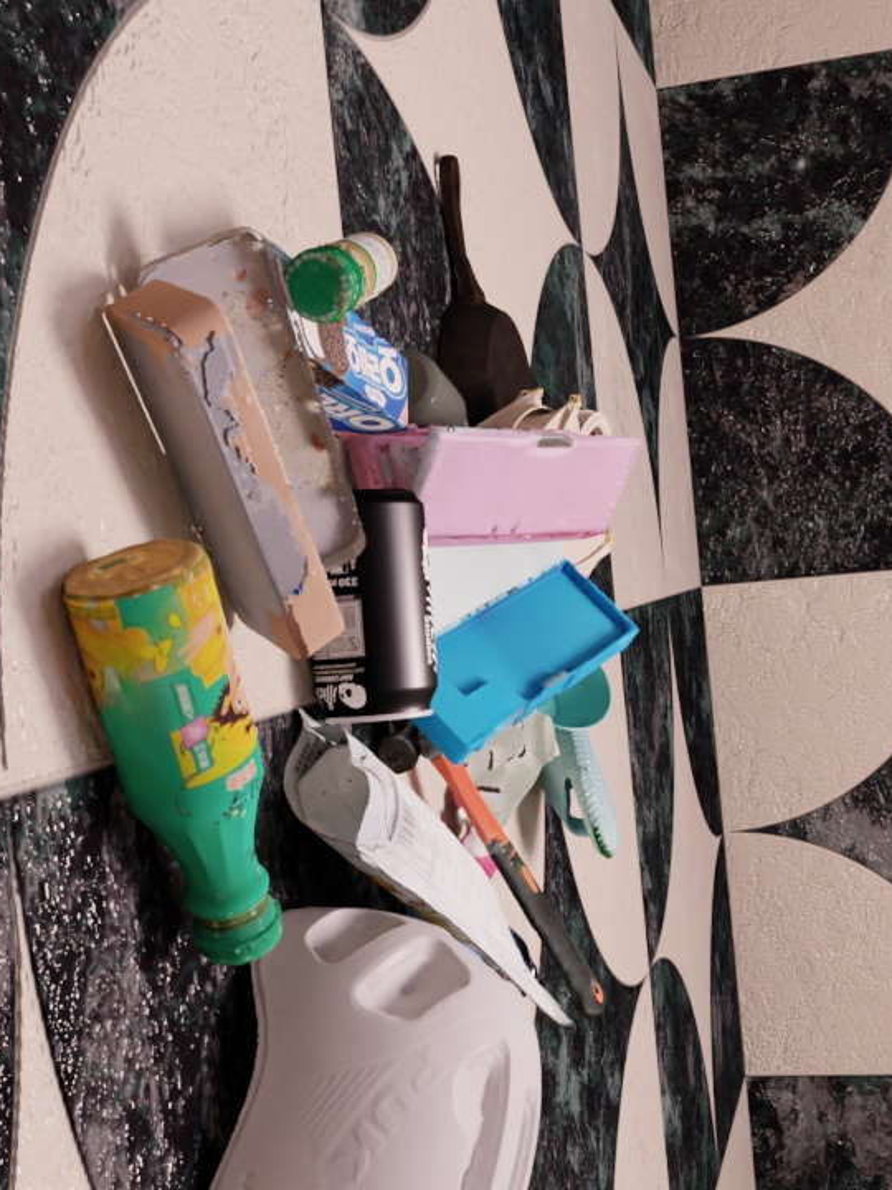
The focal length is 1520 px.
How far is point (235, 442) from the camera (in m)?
0.760
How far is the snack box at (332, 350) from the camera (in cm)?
94.0
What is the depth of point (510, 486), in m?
1.075
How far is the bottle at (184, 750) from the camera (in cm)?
73.0
